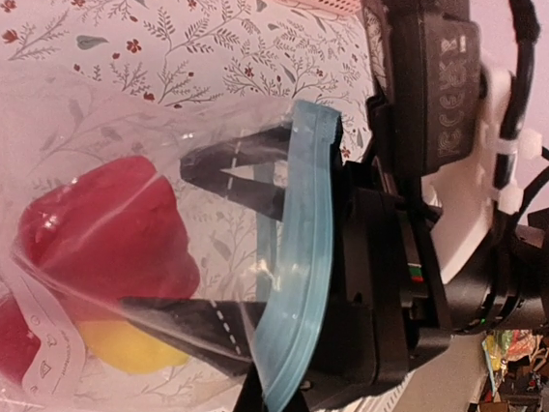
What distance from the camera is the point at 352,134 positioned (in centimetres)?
48.3

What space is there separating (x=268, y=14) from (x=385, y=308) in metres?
0.450

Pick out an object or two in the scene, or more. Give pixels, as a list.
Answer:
- red pepper (99,239)

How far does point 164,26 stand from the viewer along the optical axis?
309mm

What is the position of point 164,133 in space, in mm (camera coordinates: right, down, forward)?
(-102, -67, 291)

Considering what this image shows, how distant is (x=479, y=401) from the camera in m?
0.723

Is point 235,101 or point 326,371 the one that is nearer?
point 326,371

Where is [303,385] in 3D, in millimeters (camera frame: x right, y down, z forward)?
(8, 50, 83)

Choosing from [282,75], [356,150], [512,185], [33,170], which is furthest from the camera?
[356,150]

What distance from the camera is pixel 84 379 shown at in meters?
0.201

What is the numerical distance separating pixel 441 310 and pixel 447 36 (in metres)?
0.076

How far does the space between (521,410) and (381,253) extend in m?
1.660

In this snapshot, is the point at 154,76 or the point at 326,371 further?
the point at 154,76

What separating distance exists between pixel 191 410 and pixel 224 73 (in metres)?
0.350

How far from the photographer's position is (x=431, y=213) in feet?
0.378

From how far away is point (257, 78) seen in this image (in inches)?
15.00

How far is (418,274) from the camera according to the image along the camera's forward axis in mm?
96

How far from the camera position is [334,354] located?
0.252ft
